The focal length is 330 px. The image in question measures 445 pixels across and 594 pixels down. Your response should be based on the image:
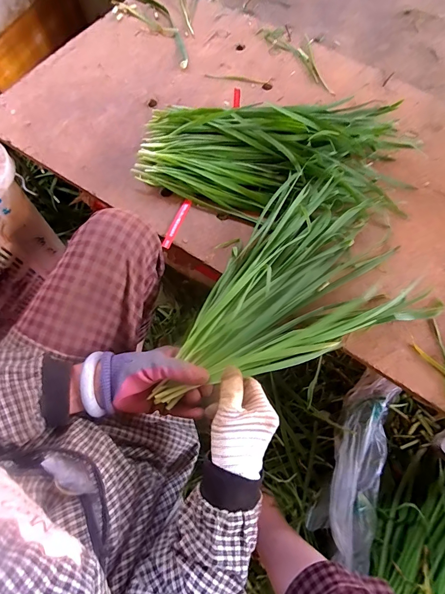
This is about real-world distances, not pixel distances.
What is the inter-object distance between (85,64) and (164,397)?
611 millimetres

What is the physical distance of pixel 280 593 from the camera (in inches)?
17.52

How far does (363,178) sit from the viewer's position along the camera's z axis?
0.513 m

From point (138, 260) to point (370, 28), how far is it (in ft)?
4.327

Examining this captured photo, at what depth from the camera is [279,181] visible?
50.4 centimetres

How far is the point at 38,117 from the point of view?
1.813ft

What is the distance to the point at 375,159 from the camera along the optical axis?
54.0cm

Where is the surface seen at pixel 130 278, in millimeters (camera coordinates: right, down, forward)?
(-117, -23, 421)

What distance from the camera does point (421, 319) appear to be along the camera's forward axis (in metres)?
0.455

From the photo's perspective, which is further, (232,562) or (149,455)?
(149,455)

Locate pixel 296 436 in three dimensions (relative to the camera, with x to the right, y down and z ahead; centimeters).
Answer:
(14.0, 26.3, 62.2)

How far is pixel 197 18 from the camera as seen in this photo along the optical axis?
0.661 metres

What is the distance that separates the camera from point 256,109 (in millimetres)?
489

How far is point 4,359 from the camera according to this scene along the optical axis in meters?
0.345

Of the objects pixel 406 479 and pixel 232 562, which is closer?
pixel 232 562

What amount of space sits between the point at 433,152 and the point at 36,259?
80.1cm

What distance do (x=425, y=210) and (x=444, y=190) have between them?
59 mm

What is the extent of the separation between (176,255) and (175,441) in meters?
0.274

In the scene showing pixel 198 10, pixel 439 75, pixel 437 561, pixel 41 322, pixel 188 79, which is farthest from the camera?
pixel 439 75

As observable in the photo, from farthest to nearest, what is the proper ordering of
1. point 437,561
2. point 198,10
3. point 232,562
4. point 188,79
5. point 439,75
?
point 439,75 > point 198,10 > point 188,79 > point 437,561 > point 232,562

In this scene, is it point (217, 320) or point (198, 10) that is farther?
point (198, 10)

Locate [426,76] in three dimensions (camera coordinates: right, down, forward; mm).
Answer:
(682, -737, 1103)

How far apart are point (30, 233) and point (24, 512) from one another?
23.32 inches
